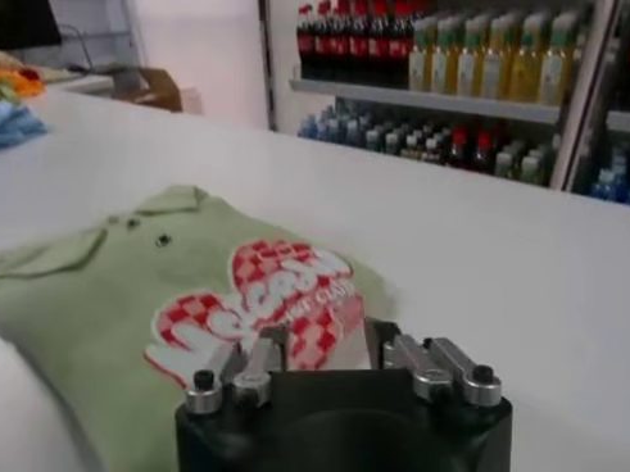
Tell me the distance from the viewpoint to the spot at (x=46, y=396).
0.27 meters
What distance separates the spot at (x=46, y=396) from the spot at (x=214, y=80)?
2.66 meters
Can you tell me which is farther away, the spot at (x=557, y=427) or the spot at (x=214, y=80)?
the spot at (x=214, y=80)
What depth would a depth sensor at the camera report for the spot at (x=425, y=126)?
1.43 meters
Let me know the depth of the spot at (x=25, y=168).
0.65 meters
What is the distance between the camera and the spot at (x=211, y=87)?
2.72 meters
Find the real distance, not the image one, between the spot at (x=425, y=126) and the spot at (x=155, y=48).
2.24 meters
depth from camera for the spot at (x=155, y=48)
2.89 meters
